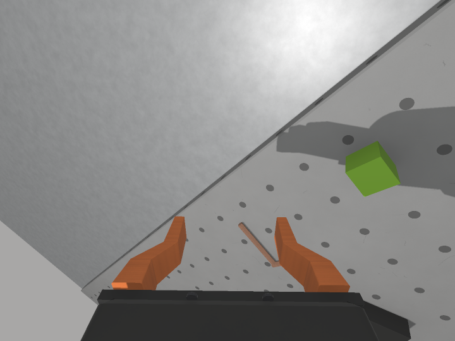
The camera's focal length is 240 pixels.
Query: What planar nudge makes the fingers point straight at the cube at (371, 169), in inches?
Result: Shift it 5 in right and 1 in up.
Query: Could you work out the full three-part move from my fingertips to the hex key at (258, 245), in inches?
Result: The hex key at (258, 245) is 2 in right, 6 in down and 5 in forward.
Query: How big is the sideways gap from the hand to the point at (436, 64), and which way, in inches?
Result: 6 in right, approximately.
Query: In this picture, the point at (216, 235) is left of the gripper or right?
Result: The point at (216, 235)? left.
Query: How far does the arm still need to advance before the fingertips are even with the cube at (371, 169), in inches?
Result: Close to 2 in.
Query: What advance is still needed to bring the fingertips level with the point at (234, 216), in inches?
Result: Approximately 6 in.
